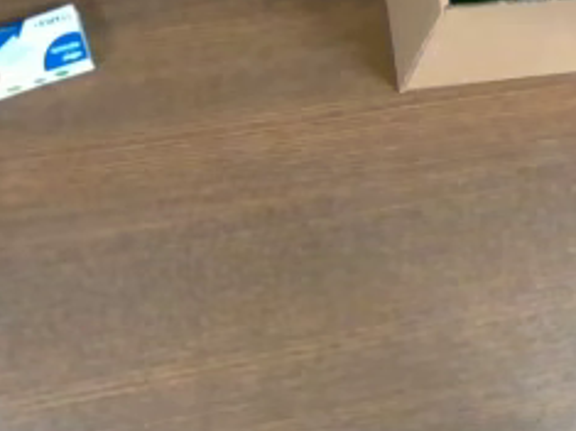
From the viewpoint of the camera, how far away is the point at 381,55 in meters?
0.377

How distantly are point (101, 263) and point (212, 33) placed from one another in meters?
0.120

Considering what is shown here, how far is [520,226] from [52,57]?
229 millimetres

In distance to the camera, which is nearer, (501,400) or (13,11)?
(501,400)

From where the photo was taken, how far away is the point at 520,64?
35.2cm

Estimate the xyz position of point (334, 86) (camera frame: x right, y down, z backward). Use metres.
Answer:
(0.022, -0.062, -0.375)

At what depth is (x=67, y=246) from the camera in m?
0.367

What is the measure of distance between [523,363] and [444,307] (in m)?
0.042

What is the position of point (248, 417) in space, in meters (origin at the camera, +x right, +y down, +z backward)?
(-0.017, 0.087, -0.357)

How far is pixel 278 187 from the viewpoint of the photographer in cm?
36.9

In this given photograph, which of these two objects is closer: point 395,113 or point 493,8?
point 493,8

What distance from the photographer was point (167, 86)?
0.376m

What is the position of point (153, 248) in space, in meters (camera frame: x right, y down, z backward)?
(-0.061, 0.014, -0.366)

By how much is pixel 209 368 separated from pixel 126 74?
0.465 ft

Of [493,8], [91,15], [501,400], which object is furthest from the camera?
[91,15]

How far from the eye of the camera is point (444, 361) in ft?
1.178

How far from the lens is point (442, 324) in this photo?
1.185ft

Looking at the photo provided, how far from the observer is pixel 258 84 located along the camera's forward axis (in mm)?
376

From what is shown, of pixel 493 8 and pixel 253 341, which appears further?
pixel 253 341

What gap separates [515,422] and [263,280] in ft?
0.417

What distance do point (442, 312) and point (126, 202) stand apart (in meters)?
0.152

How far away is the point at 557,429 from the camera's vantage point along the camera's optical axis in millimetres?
355

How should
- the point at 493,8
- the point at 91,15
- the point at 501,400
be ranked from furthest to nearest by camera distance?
the point at 91,15 > the point at 501,400 > the point at 493,8
